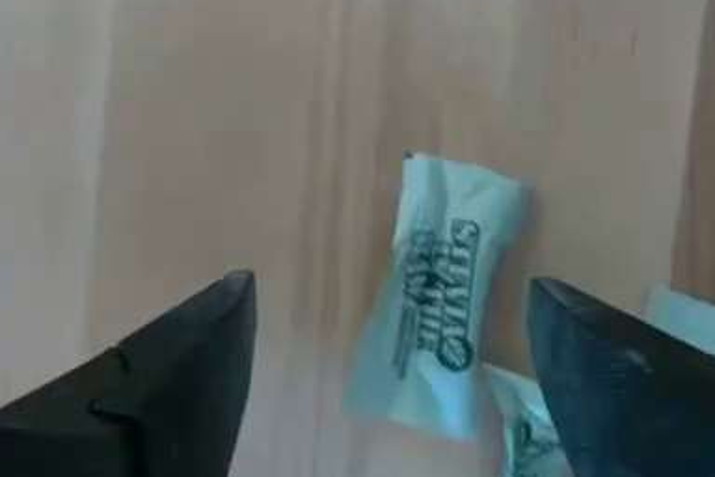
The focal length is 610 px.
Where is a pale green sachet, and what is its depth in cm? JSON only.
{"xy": [460, 213], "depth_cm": 13.6}
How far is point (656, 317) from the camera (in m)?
0.139
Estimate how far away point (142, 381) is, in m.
0.065
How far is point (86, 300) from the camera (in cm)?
13.8
